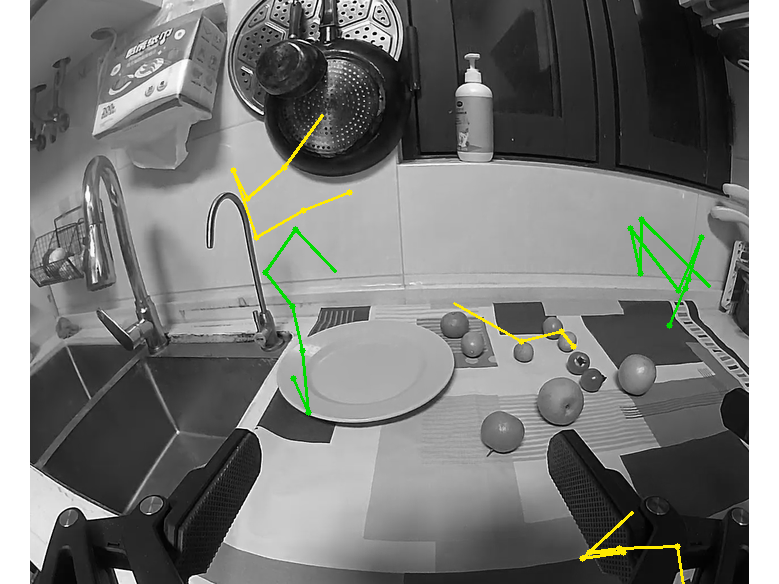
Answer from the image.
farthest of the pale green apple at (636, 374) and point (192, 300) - Point (192, 300).
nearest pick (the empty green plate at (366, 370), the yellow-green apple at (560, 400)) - The yellow-green apple.
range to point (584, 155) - 54.0cm.
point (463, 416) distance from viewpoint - 34.3cm.
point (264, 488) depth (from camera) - 26.2cm.
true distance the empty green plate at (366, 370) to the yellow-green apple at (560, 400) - 23.7cm.
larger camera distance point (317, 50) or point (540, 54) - Point (540, 54).
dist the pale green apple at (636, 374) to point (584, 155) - 42.2cm.
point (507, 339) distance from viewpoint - 48.4cm.
